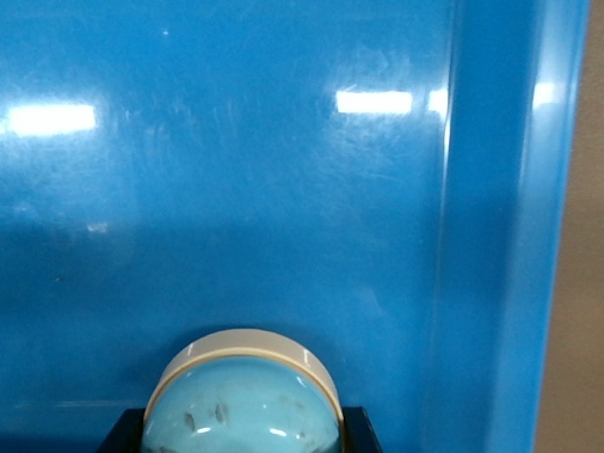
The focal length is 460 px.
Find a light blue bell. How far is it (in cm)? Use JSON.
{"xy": [241, 399], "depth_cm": 12.0}
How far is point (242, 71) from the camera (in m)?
0.147
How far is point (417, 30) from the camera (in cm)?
14.4
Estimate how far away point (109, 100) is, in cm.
14.9
